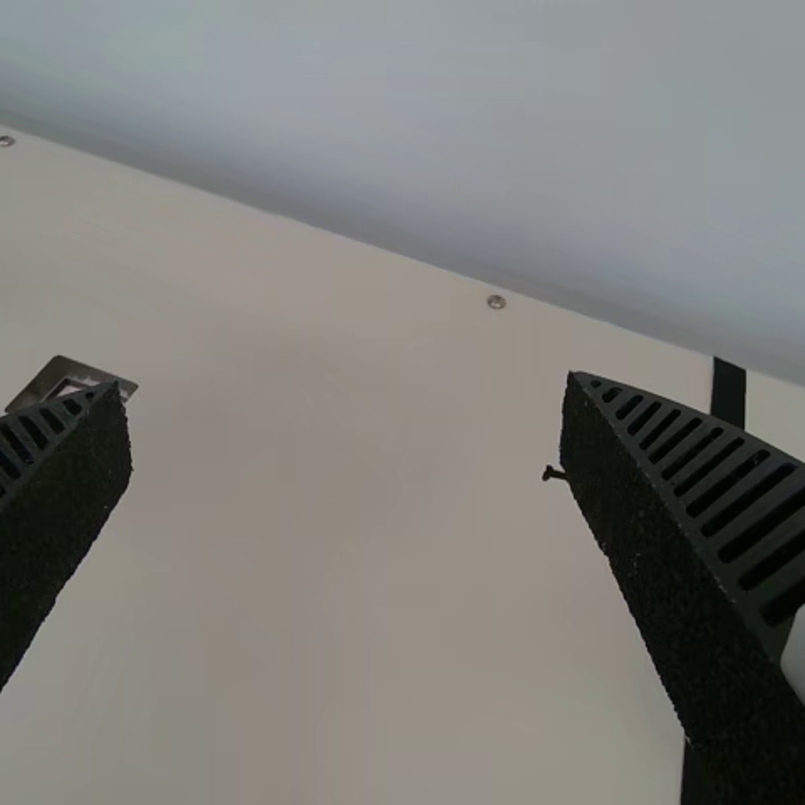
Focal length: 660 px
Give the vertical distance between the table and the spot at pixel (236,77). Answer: 82 millimetres
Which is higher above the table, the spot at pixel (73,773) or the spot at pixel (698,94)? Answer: The spot at pixel (698,94)
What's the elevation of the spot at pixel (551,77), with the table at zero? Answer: 143 millimetres
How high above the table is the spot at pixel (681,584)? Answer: 269 millimetres
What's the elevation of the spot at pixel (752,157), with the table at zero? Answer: 129 millimetres
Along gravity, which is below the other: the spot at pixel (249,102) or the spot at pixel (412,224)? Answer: The spot at pixel (412,224)
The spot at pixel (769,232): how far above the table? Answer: 82 millimetres
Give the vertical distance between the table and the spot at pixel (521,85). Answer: 133 millimetres
